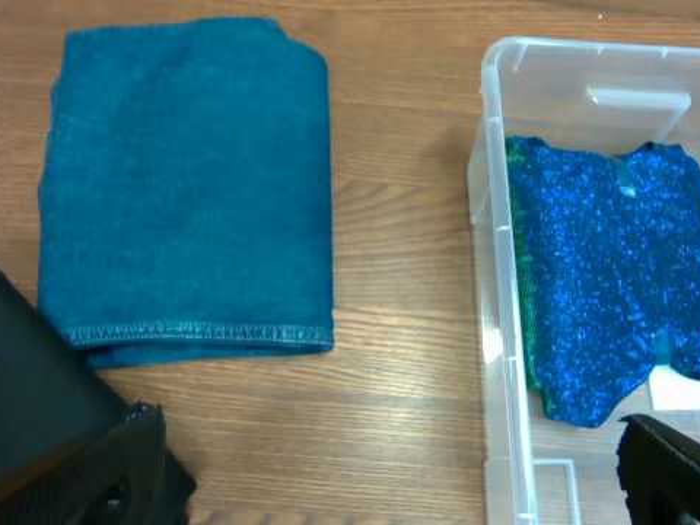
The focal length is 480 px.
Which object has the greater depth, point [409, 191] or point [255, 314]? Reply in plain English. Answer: Point [409, 191], by depth.
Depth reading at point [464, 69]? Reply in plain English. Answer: About 0.491 m from the camera.
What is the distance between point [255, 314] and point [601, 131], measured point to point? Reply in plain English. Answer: 0.333 m or so.
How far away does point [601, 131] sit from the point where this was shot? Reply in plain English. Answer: It's about 0.401 m away.
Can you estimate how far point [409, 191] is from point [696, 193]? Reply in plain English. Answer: 0.249 m or so.
